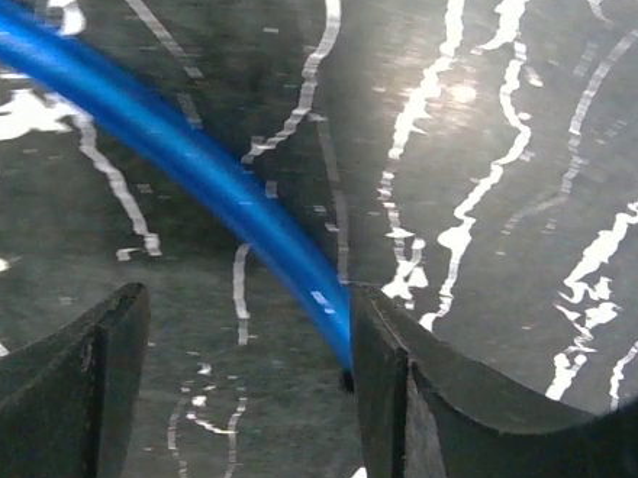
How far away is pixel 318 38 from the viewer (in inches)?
5.46

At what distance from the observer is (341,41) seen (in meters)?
0.14

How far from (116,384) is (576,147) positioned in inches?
4.74

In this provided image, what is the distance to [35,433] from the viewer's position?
7.2cm

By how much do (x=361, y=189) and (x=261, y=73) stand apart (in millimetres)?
39

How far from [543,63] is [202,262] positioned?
3.85 inches

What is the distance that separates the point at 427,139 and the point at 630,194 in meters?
0.06

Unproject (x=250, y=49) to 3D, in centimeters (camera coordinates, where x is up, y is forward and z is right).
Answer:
(4.2, 13.9, -1.6)

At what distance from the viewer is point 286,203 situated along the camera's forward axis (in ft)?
0.53

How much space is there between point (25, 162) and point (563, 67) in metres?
0.13

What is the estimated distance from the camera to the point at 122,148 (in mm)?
149

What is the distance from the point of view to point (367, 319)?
0.379ft

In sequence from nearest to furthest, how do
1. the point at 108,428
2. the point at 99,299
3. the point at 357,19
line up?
the point at 108,428 < the point at 357,19 < the point at 99,299

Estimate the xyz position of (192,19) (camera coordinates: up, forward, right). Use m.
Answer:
(0.048, 0.134, -0.028)

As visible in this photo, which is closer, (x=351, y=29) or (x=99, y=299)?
(x=351, y=29)

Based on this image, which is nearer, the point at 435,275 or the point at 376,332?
the point at 376,332

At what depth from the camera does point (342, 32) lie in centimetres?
13.8

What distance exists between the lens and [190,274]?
0.17 metres

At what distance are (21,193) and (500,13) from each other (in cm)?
12.2

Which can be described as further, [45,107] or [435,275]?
[435,275]

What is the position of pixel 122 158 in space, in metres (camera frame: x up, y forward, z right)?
(0.020, 0.151, -0.048)

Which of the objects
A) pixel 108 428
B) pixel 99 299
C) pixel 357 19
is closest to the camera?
pixel 108 428

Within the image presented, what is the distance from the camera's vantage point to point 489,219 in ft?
0.55
